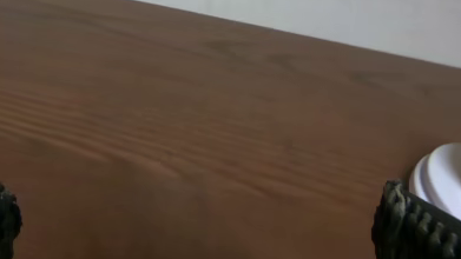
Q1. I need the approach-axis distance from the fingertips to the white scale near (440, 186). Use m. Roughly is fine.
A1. Roughly 0.16 m.

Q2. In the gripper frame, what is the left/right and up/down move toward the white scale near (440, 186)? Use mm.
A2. You'd move 191 mm to the right and 142 mm down.

